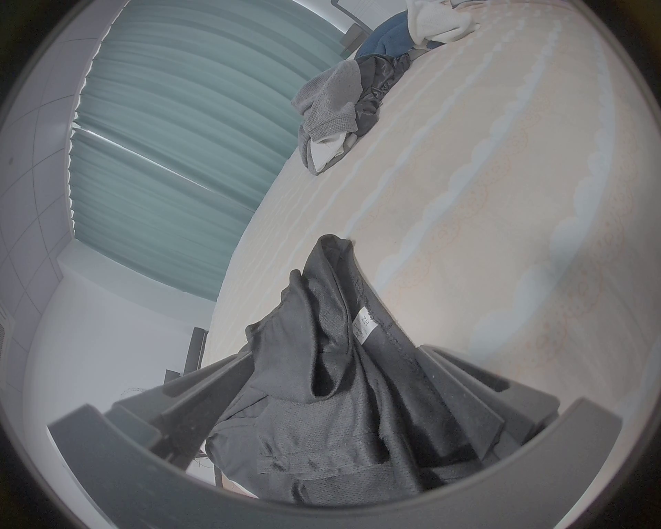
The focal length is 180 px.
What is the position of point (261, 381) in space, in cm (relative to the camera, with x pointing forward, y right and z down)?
(17.2, -7.7, 13.1)

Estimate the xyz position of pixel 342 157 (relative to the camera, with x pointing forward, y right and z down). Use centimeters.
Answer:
(28.1, 2.1, -18.5)

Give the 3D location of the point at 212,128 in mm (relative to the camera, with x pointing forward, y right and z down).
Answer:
(1039, -929, -1079)

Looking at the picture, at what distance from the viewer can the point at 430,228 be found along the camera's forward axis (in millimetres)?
108

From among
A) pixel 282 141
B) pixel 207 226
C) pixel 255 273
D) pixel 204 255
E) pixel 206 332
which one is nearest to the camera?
pixel 255 273

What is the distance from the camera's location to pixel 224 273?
6.757 ft

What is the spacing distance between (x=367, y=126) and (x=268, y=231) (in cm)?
39.1

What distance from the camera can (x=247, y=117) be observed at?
1.056 metres

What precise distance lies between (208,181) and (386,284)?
181.2cm

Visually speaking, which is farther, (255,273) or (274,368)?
(255,273)

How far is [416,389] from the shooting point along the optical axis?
7.3 cm

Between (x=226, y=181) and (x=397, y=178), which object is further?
(x=226, y=181)

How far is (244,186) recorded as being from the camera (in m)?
1.431

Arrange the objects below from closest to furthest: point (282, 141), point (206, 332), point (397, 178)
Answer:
point (397, 178) → point (282, 141) → point (206, 332)

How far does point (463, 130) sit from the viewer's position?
4.08 inches

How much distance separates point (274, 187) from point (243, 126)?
76.0 cm

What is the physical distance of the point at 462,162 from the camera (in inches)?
3.91

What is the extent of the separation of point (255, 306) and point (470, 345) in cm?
35.3

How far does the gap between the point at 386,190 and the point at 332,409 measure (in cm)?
18.3

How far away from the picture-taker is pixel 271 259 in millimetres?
363

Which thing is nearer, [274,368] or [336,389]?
[336,389]

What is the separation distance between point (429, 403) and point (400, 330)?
45 millimetres

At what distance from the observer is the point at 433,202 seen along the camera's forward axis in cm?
11.1
